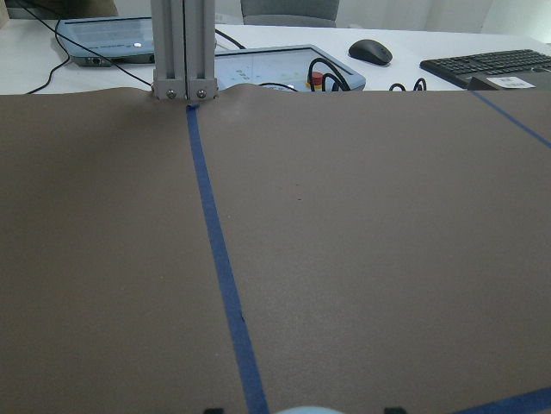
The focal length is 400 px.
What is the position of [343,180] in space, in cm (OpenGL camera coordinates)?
(6.0, 2.5, -35.4)

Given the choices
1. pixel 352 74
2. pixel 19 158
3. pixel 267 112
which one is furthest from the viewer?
pixel 352 74

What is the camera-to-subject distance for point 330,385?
0.20m

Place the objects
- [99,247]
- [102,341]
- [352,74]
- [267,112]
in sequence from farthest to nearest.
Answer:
1. [352,74]
2. [267,112]
3. [99,247]
4. [102,341]

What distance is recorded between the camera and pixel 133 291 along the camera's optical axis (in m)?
0.24

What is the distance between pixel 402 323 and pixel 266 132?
0.787 feet

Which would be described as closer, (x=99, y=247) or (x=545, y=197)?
(x=99, y=247)

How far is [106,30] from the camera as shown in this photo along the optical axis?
822mm

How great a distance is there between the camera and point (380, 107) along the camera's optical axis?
48.5cm

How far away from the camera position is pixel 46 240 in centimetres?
26.2

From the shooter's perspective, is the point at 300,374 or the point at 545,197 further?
the point at 545,197

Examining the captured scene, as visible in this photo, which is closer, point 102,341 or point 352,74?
point 102,341

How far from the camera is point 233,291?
0.804 feet

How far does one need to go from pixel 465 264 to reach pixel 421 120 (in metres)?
0.23

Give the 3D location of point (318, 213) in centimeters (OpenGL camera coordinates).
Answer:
(3.3, -0.4, -31.4)

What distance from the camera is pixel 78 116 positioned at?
39.5 centimetres

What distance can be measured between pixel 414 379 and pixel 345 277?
7.5 cm

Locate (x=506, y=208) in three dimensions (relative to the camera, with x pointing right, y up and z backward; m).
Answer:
(0.200, 0.000, -0.346)

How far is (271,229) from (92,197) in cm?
13.7

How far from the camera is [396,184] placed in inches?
14.06

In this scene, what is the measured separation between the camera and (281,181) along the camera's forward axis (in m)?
0.34

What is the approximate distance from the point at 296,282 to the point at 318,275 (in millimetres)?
17

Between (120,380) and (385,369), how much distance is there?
135 mm
